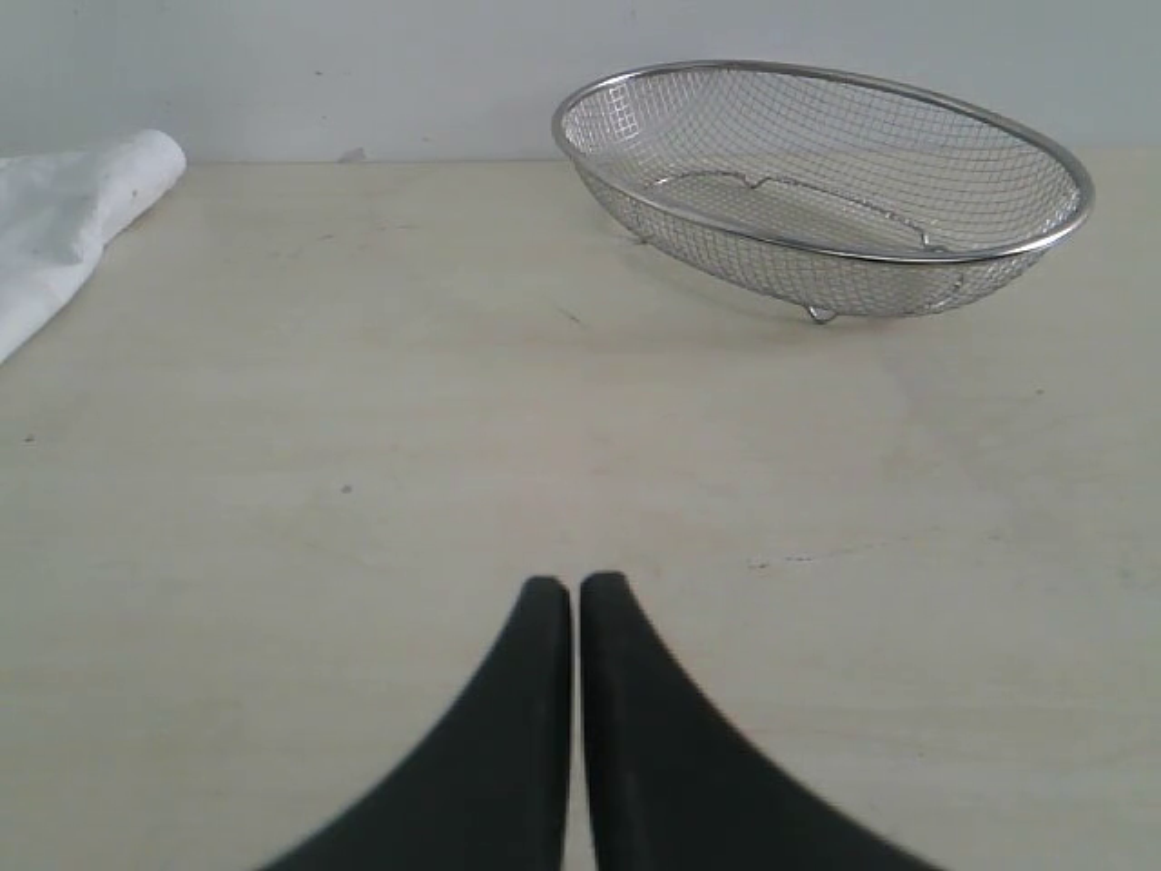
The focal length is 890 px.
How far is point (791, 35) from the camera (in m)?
0.618
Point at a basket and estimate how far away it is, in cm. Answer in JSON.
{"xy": [831, 191], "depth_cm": 61.6}
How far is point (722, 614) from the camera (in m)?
0.328
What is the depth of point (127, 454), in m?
0.413
